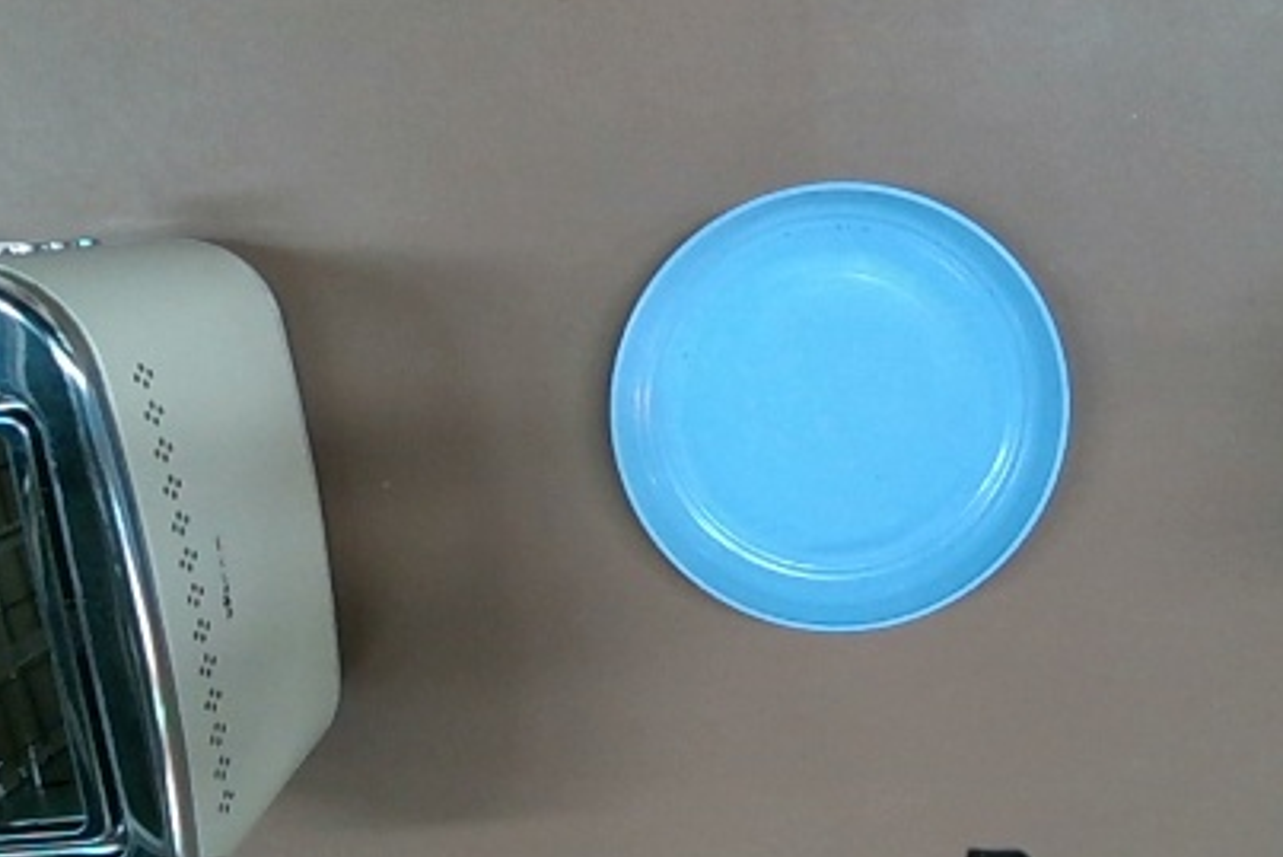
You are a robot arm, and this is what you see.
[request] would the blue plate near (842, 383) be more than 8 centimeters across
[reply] Yes
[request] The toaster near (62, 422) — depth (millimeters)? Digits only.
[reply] 388
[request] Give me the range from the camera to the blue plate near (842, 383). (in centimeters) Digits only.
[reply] 54.7
